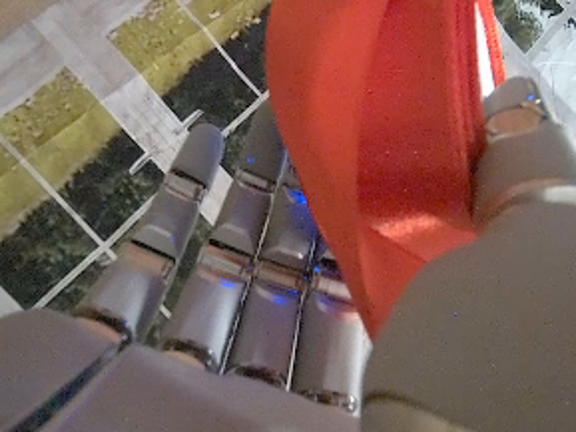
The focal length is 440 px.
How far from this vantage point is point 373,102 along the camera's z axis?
10.0 cm

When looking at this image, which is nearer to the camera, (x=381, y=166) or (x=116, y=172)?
(x=381, y=166)

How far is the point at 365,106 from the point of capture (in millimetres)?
100

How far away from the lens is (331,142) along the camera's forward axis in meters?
0.10

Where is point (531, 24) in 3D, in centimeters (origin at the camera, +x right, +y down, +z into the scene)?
(28.0, -20.0, 53.1)

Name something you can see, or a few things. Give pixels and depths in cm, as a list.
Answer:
- ribbon (387, 96): 9.9 cm

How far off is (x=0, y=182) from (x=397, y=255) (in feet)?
1.22

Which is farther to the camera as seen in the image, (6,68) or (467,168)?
(6,68)

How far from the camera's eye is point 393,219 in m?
0.10

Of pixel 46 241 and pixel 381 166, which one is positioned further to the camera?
pixel 46 241

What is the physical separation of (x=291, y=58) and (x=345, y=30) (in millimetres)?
14

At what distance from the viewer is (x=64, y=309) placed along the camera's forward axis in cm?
35.8

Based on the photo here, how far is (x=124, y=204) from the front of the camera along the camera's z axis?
0.39m

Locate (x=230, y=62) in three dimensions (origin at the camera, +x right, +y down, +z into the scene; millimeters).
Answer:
(-54, -132, 440)

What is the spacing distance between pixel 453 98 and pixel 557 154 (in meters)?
0.02

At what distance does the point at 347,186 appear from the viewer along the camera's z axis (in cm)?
10.2

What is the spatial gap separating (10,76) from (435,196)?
40.8 cm

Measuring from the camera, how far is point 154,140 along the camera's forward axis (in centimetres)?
40.7
